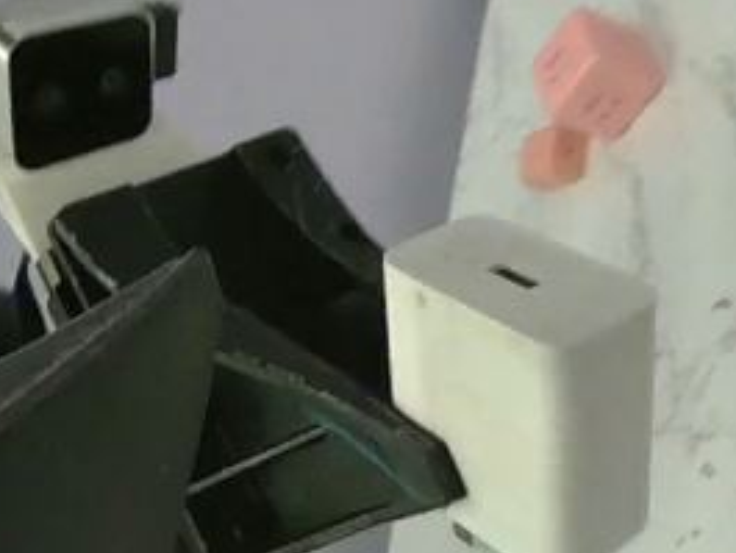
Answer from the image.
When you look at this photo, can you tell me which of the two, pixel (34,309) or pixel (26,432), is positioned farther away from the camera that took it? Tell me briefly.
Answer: pixel (34,309)
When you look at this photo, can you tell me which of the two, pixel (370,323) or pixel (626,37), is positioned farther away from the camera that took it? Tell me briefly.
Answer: pixel (626,37)
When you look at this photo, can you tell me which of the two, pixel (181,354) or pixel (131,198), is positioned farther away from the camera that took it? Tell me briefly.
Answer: pixel (131,198)
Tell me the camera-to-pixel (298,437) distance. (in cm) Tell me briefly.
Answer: Roughly 26.1 centimeters from the viewpoint.
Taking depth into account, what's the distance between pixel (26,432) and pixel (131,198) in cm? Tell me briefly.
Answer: approx 19.2 centimeters
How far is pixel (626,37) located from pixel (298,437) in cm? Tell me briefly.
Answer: Roughly 51.9 centimeters in a straight line.
